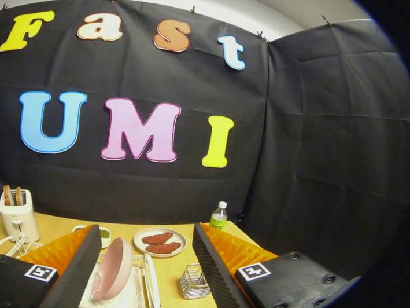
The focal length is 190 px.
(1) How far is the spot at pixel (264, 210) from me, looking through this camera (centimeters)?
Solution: 102.8 cm
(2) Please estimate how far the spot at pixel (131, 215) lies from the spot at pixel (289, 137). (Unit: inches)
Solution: 37.3 in
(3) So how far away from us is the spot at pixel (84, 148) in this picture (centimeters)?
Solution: 66.9 cm
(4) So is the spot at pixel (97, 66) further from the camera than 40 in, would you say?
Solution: no
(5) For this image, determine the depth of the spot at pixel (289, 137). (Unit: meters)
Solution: 1.002 m
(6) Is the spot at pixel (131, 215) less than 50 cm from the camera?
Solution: no
